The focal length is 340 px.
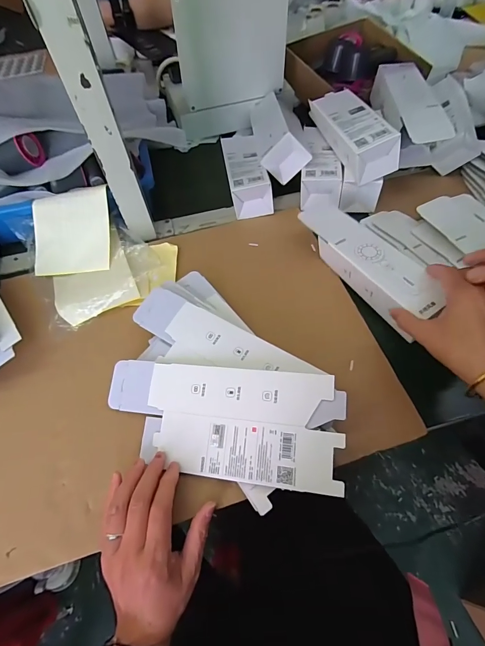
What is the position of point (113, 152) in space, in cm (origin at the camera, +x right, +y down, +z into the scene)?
(-16.8, -22.3, 44.2)

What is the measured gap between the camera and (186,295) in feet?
1.53

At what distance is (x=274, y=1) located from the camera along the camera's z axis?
60.1 centimetres

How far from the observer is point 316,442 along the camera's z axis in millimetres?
351

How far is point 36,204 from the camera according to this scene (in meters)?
0.53

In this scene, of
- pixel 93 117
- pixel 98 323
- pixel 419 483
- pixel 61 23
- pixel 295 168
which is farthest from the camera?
pixel 419 483

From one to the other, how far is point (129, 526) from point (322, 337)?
0.31 meters

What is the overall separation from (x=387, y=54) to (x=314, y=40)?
0.591 feet

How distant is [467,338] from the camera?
33.2 cm

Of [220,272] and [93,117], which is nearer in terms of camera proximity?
[93,117]

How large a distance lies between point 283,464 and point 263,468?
0.84 inches

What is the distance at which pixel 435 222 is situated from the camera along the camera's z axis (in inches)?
20.73

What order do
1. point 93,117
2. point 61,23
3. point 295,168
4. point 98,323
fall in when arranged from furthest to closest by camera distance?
point 295,168
point 98,323
point 93,117
point 61,23

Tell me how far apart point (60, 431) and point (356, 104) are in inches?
25.20

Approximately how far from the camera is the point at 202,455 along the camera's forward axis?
376 millimetres

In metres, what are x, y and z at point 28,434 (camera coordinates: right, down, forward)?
(-0.257, 0.134, 0.407)

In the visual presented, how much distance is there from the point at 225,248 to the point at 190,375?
23.9cm

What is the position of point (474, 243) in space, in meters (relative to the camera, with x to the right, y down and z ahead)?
(0.337, -0.116, 0.492)

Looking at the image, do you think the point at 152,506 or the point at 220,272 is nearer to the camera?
the point at 152,506

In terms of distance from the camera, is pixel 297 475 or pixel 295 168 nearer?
pixel 297 475

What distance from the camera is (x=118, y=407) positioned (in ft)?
1.37

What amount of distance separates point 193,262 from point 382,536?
96.1 cm

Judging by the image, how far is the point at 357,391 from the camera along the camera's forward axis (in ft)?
1.42
